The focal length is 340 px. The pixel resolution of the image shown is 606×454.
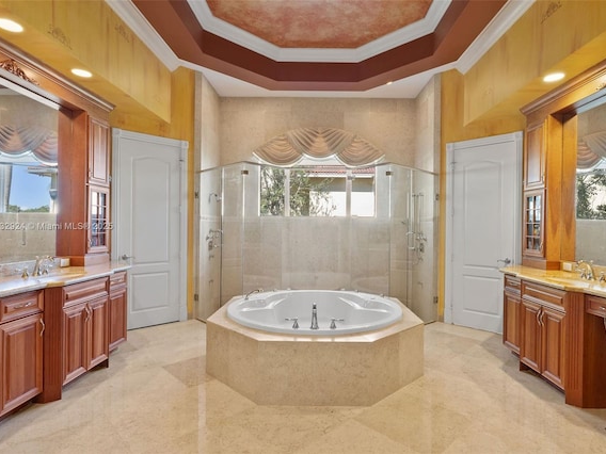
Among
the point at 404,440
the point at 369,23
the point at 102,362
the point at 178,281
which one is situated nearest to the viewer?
the point at 404,440

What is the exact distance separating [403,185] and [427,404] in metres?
2.65

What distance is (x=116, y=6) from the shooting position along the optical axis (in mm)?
2885

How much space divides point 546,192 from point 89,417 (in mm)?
4009

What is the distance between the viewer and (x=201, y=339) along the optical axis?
3578 millimetres

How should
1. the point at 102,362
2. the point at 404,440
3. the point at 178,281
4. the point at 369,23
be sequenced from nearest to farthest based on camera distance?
1. the point at 404,440
2. the point at 102,362
3. the point at 369,23
4. the point at 178,281

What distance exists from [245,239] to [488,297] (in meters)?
3.02

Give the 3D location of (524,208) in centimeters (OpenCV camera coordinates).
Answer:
(231, -19, 339)

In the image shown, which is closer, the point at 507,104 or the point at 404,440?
the point at 404,440

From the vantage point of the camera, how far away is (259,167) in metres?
4.56

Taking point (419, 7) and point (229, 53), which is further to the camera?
point (229, 53)

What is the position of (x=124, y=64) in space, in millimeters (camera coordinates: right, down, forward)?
(-1614, -1476, 3123)

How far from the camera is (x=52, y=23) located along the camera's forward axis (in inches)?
90.9

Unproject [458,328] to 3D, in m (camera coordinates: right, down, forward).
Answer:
(1.85, 1.21, 3.90)

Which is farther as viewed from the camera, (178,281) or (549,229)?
(178,281)

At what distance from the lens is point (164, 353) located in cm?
321

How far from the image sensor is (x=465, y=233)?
4.04 metres

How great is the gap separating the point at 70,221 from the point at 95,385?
1.49 m

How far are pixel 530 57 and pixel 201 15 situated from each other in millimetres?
3116

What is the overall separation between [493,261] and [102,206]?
4346mm

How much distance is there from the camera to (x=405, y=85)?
14.6ft

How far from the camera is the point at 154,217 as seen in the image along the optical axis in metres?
4.13

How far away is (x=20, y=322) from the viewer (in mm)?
2165
